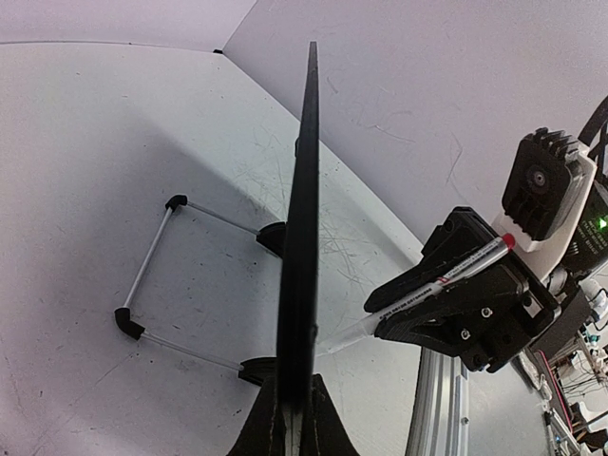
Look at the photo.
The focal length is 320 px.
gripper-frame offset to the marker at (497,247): Right 10.9 cm, up 0.9 cm, forward 7.1 cm.
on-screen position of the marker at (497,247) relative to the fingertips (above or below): Above.
